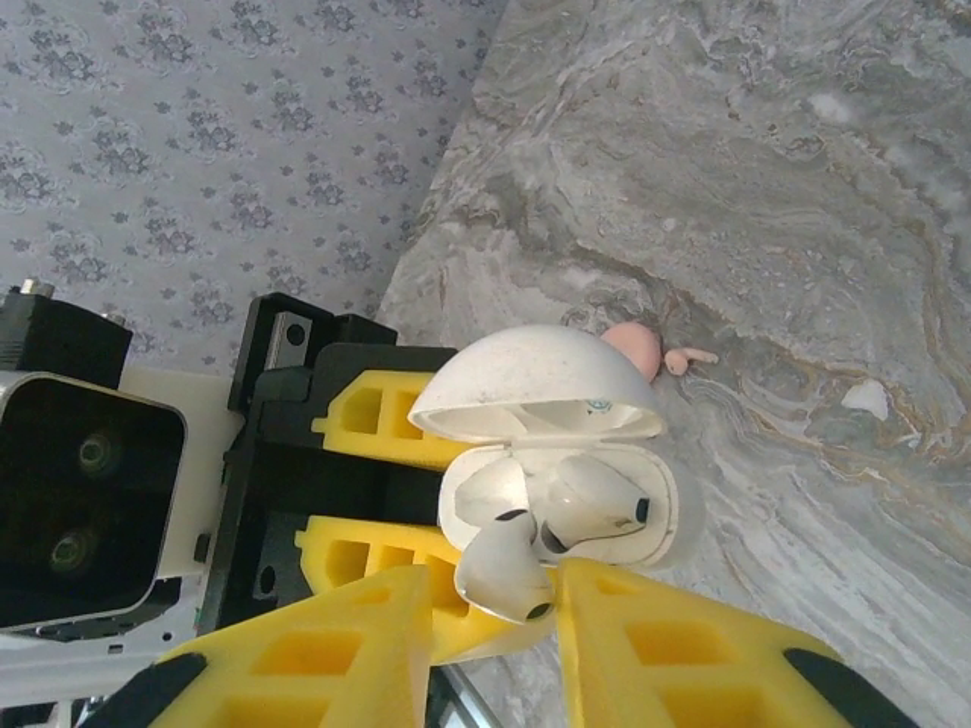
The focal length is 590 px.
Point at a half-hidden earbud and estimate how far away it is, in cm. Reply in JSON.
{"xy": [501, 577], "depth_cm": 9.1}
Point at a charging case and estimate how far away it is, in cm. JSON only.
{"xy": [537, 395], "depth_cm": 9.0}
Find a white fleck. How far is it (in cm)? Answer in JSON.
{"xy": [868, 398], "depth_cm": 29.2}
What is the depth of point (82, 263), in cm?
57.9
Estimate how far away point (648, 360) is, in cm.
38.2
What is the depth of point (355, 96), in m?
0.67
